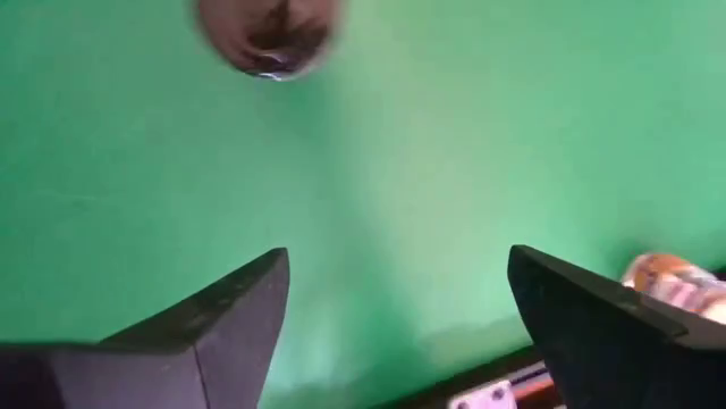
Q: Camera distance of the spot at pixel x=685, y=149 in centimetres? A rough figure will do. Just the number.
A: 26
Q: How far does the camera sit from the spot at pixel x=618, y=383 in centimetres? A rough figure will do. Just the number.
A: 7
Q: I need to know if the spot at pixel x=482, y=239 is closer than 16 centimetres to the camera. Answer yes or no.
A: no
Q: Which object lies further away from the lens, the spot at pixel x=356, y=86 or the spot at pixel x=676, y=165?
A: spot at pixel x=676, y=165
Q: Which sits closer to the camera, the spot at pixel x=543, y=201 or the spot at pixel x=193, y=320, in this frame?
A: spot at pixel x=193, y=320
Q: Between the spot at pixel x=685, y=149 and the spot at pixel x=193, y=320, what's the distance in centimetres? A rough figure will do. Just the number.
A: 33
